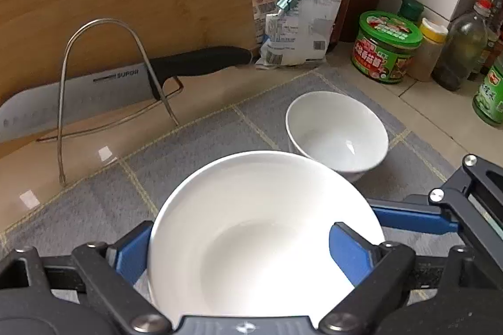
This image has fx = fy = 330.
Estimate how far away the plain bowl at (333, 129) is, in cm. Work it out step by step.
Real size ≈ 10.9 cm
Opposite edges: (288, 107), (385, 156)
Apparent size = √((385 − 288)² + (156 − 107)²) = 109 px
Depth = focal length × real size / apparent size = 330 × 10.9 / 109 = 33.0 cm
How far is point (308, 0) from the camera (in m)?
0.401
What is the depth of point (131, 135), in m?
0.350
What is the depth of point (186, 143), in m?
0.351
